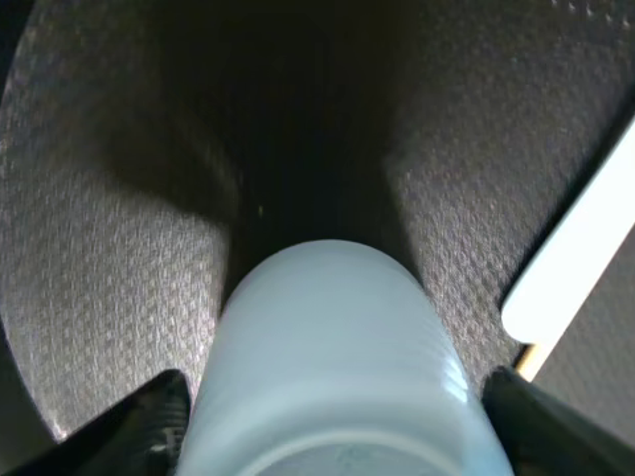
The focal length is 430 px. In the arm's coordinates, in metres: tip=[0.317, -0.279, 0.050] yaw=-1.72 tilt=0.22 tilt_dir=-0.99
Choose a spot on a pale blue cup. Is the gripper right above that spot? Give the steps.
Pale blue cup: at (336, 396)
Where the gripper would land: (308, 289)
Gap right in the image ≈ -0.004 m
Gap up in the image ≈ 0.019 m (as if seen from straight overhead; perspective puts the point's pixel below the landing spot)
Image right, in the arm's axes = (cos(yaw), sin(yaw)) = (cos(-1.72), sin(-1.72)) = (-0.149, -0.989)
Image up, in the arm's axes = (-sin(yaw), cos(yaw)) = (0.989, -0.149)
Move = gap right × image right + gap up × image up = -0.004 × (-0.149, -0.989) + 0.019 × (0.989, -0.149) = (0.019, 0.001) m
Goal = tip + move = (0.317, -0.279) + (0.019, 0.001) = (0.336, -0.278) m
Length of the move = √(0.019² + 0.001²) = 0.019 m
Lined up (within 0.02 m)? 0.019 < 0.02, so yes
